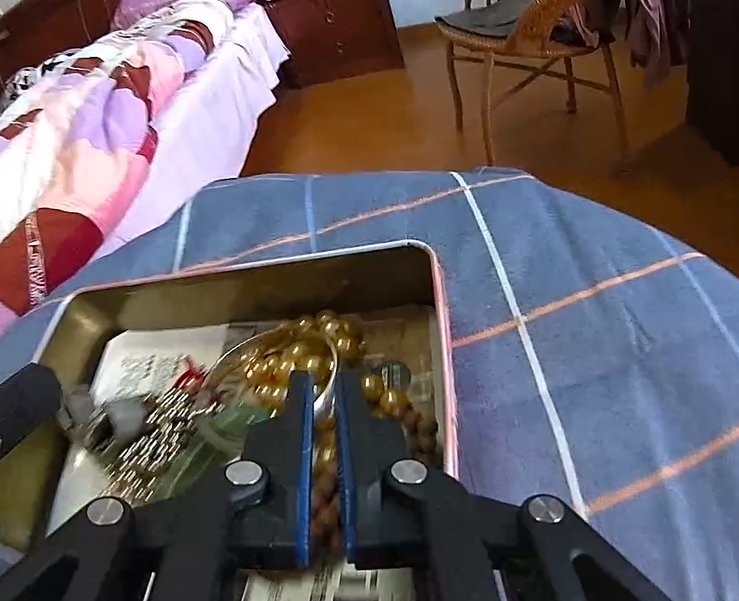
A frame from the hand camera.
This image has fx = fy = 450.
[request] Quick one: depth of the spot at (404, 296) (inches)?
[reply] The depth is 7.8 in.
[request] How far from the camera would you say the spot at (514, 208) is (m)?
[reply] The depth is 0.229 m.
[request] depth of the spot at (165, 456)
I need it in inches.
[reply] It's 6.5 in away.
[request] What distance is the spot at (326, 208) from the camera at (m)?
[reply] 0.260 m, roughly.
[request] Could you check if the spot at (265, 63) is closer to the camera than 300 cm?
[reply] yep
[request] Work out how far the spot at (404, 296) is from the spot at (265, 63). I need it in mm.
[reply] About 1618 mm apart.
